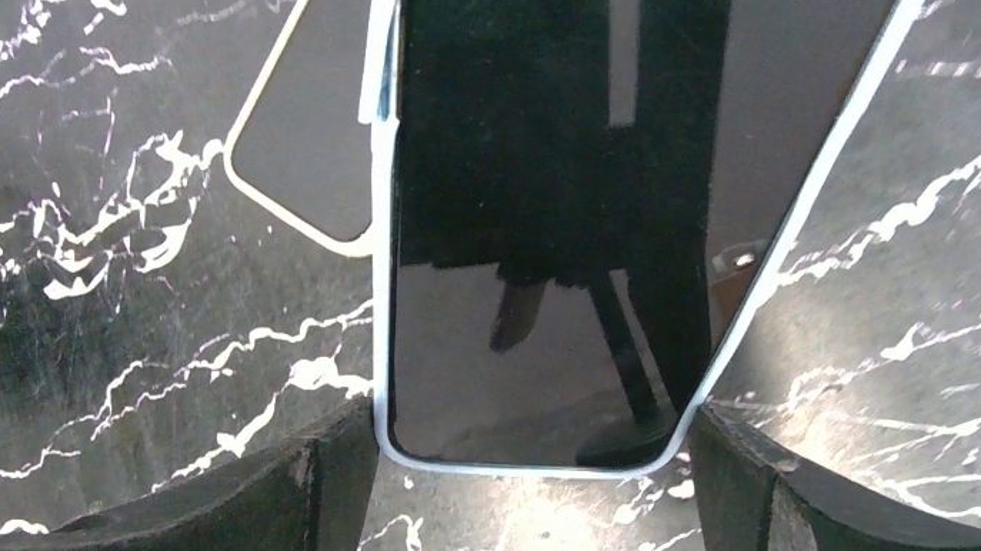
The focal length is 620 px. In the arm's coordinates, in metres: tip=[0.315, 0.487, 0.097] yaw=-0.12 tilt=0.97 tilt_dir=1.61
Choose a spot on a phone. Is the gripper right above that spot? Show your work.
Phone: pixel (609, 120)
Spot straight below the gripper: (534, 413)
Error right in the picture ≈ 0.023 m
Error up in the picture ≈ 0.057 m
Picture right, in the arm's axes = (cos(yaw), sin(yaw)) = (cos(-0.12), sin(-0.12)) = (0.993, -0.120)
Picture up, in the arm's axes = (-sin(yaw), cos(yaw)) = (0.120, 0.993)
Move = error right * picture right + error up * picture up = 0.023 * (0.993, -0.120) + 0.057 * (0.120, 0.993) = (0.030, 0.054) m
Target = tip + move = (0.315, 0.487) + (0.030, 0.054) = (0.345, 0.541) m
Length of the move = sqrt(0.030^2 + 0.054^2) = 0.062 m
Lined up (within 0.02 m)? 0.062 >= 0.02, so no
